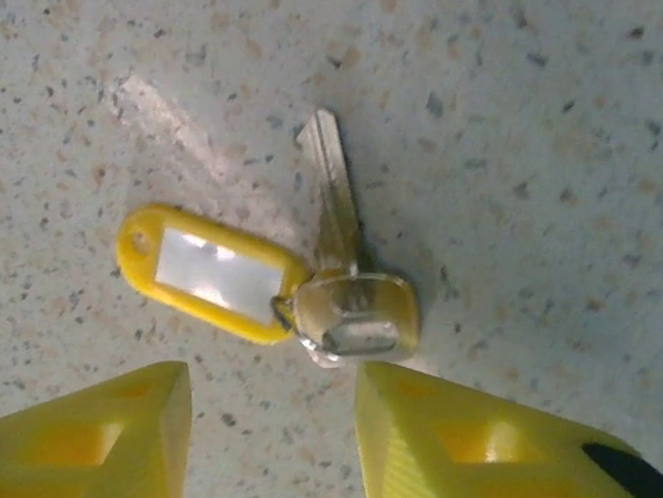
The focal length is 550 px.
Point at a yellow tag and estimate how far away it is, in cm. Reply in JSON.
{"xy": [220, 274], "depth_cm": 12.4}
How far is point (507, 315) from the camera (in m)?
0.102
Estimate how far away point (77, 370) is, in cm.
15.2
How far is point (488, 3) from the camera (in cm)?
9.0
